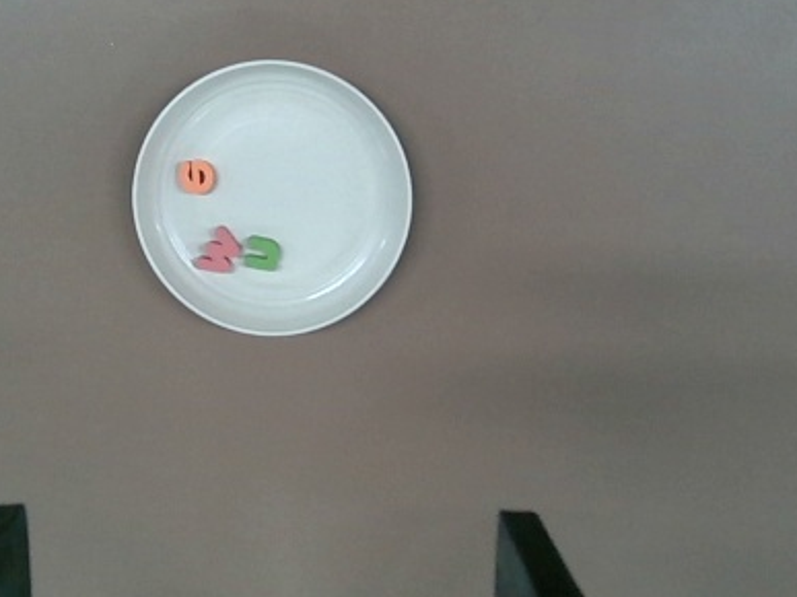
The TCP, moving up or down in the tool frame to center on the beige plate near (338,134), needs to go 8.6 cm up.
Laterally, the beige plate lies away from the gripper tips by 2.7 cm to the right.
Along the gripper's pointing direction, the beige plate lies ahead of the fingertips by 42.4 cm.
